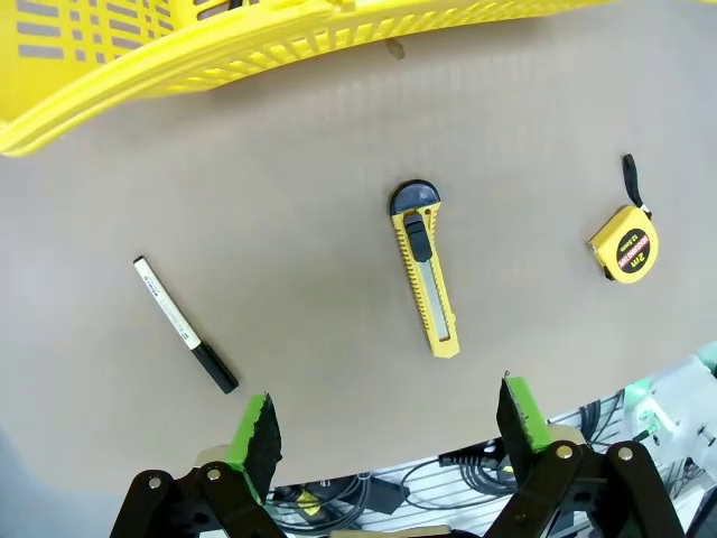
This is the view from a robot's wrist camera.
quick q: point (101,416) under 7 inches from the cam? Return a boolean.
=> false
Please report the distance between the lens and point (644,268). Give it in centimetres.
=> Somewhere near 29.0 centimetres.
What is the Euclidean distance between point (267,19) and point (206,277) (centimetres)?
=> They're about 24.9 centimetres apart.
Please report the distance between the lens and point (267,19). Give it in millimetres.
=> Depth: 89 millimetres.
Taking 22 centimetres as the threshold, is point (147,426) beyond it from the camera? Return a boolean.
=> true
